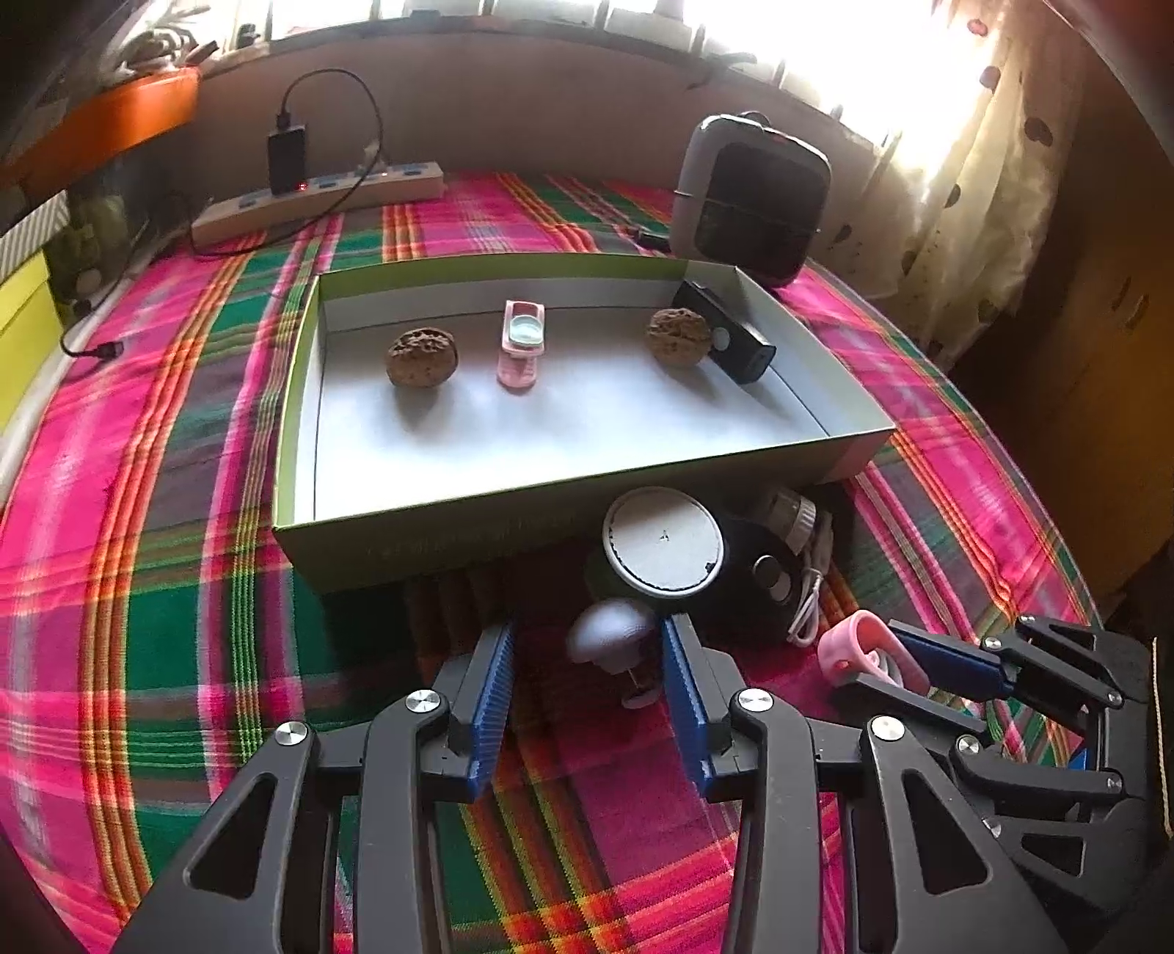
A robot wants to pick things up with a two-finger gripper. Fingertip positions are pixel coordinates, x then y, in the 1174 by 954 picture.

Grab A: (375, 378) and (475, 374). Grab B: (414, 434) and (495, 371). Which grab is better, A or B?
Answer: A

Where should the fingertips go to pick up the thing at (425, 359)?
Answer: [[382, 412], [466, 355]]

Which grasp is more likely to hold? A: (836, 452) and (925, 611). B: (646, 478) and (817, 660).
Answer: B

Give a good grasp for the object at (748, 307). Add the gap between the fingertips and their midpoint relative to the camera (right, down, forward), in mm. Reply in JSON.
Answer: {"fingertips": [[266, 425], [362, 402]], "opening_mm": 42, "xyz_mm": [-105, -33, 150]}

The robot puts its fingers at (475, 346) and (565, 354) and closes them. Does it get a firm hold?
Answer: Yes

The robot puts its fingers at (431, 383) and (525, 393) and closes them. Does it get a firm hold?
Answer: No

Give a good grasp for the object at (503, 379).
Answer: [[476, 351], [563, 360]]

